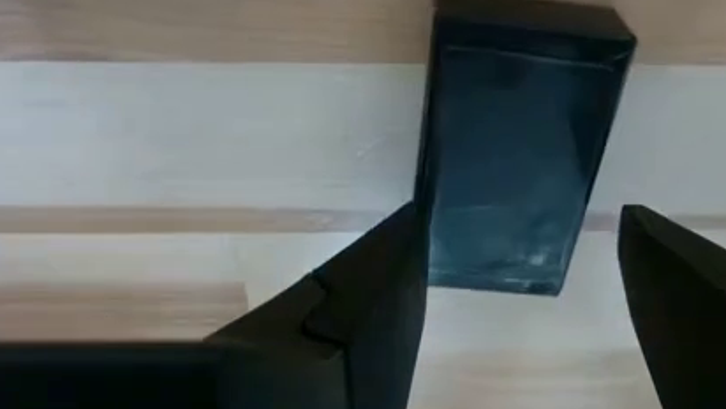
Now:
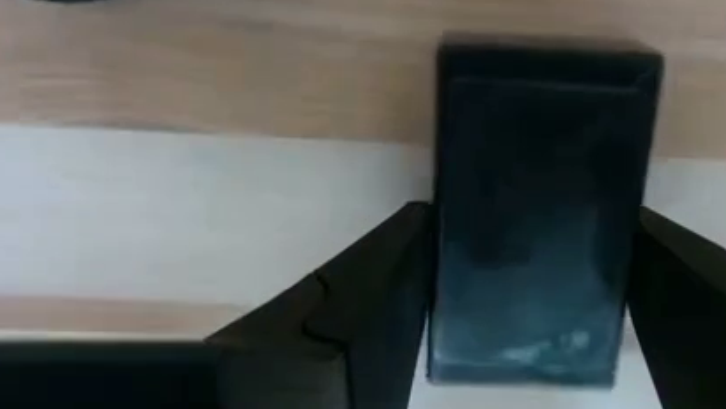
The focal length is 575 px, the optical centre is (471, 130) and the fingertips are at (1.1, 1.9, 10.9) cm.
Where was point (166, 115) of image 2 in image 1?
[119, 52]
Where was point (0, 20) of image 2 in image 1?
out of view
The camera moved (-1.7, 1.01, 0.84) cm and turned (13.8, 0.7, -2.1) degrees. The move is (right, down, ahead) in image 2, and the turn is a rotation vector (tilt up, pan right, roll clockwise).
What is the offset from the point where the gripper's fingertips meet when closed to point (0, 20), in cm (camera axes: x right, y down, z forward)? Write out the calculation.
Same point in image 1: out of view, so can't triangulate
Depth ≈ 9.4 cm
Right of the camera = (x - centre x) × depth / focal length = (0 - 471) × 9.4 / 575 = -7.7 cm
Down from the camera = (y - centre y) × depth / focal length = (20 - 130) × 9.4 / 575 = -1.8 cm
Offset = (right, down, depth) - fingertips = (-7.7, -1.8, 9.4) - (1.1, 1.9, 10.9) = (-8.8, -3.7, -1.5) cm
Between the fingers? no
